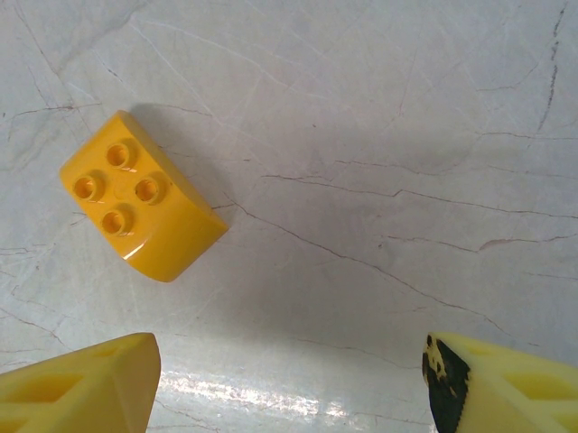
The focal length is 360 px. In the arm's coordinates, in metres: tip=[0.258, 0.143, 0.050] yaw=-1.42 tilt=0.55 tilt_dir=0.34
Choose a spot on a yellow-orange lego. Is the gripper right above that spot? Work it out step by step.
Yellow-orange lego: pixel (153, 216)
Going straight down, the gripper lands at: (301, 320)
Gap right in the image: about -0.048 m
Gap up in the image: about 0.038 m
Image right, in the arm's axes = (cos(yaw), sin(yaw)) = (cos(-1.42), sin(-1.42)) = (0.150, -0.989)
Image up, in the arm's axes = (-sin(yaw), cos(yaw)) = (0.989, 0.150)
Move = gap right * image right + gap up * image up = -0.048 * (0.150, -0.989) + 0.038 * (0.989, 0.150) = (0.030, 0.053) m
New position = tip + move = (0.258, 0.143) + (0.030, 0.053) = (0.288, 0.196) m
Length of the move = sqrt(0.030^2 + 0.053^2) = 0.061 m
Lined up (within 0.02 m)? 0.061 >= 0.02, so no
